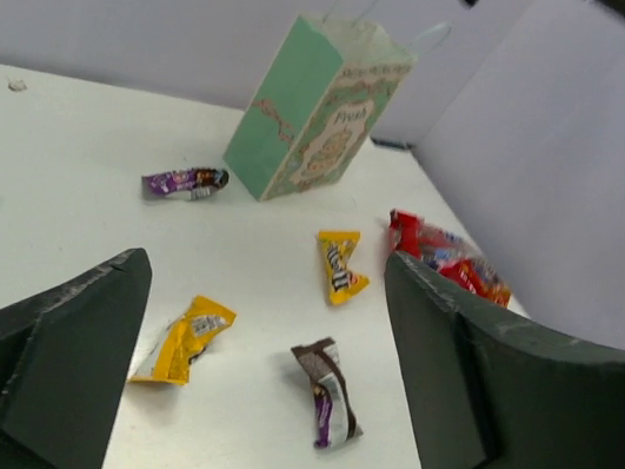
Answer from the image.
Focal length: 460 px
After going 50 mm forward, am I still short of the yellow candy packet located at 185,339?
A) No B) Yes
B)
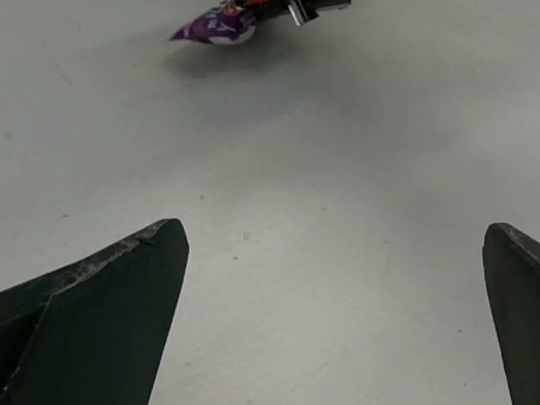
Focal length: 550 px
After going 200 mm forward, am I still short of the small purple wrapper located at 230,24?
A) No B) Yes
B)
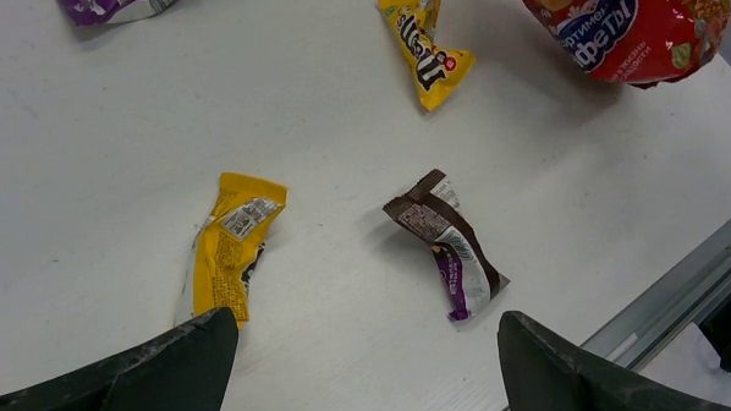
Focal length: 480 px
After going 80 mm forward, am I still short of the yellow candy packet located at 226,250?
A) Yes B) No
A)
